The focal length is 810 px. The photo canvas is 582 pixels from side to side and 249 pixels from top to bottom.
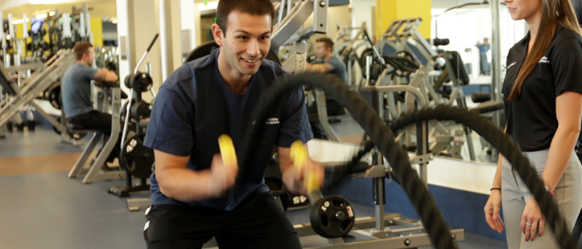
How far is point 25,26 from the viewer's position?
56.5 ft

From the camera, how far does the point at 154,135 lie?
2.37 m

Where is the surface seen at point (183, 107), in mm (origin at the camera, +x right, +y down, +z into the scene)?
(-300, -49, 2362)

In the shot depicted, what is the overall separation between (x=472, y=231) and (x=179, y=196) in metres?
3.47

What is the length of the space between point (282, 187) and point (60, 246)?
5.02 feet

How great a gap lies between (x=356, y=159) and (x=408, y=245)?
10.6 feet

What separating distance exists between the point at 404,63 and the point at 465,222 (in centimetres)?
158

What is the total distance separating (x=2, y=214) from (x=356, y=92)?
248 inches

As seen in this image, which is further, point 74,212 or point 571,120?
point 74,212

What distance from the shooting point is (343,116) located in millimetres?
6916

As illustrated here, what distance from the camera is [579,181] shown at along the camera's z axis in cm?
227

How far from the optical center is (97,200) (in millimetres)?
7529

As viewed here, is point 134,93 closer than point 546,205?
No

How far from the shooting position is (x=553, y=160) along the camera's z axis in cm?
215

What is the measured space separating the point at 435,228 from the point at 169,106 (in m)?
1.43

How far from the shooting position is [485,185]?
5.17 metres

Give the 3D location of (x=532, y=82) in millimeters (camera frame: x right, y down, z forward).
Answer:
(677, -119, 2222)

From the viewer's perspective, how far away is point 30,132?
625 inches

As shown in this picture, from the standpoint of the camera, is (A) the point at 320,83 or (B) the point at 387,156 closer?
(B) the point at 387,156

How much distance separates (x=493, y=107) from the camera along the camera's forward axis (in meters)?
4.65

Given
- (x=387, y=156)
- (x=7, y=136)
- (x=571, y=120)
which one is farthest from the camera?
(x=7, y=136)

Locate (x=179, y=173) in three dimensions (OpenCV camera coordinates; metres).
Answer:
(-0.30, 0.14, 2.30)

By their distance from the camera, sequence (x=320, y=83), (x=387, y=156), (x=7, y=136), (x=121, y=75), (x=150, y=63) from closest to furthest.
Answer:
1. (x=387, y=156)
2. (x=320, y=83)
3. (x=150, y=63)
4. (x=121, y=75)
5. (x=7, y=136)
